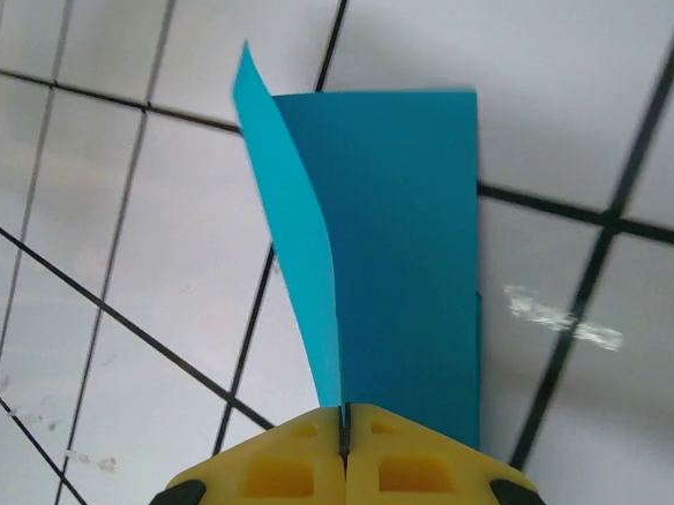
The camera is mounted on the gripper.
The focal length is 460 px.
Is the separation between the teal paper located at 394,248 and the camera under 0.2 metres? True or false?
True.
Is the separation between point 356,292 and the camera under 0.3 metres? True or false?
True.
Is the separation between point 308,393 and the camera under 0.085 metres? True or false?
False.
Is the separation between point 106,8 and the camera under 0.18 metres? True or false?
False.
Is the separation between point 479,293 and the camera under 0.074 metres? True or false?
False.
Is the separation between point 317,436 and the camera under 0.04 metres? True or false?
False.
